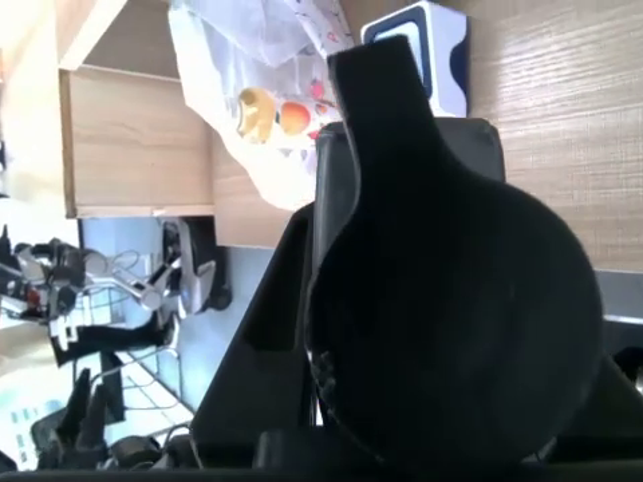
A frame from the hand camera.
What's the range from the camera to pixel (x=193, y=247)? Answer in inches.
Approx. 95.1 in
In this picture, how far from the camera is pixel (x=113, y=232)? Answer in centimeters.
Approx. 374.0 cm
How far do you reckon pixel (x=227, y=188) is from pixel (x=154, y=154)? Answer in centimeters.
Approx. 15.8 cm
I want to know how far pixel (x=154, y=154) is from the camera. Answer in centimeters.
Approx. 90.2 cm
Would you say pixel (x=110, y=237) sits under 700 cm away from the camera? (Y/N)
Y
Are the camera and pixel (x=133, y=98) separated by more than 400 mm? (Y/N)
Y
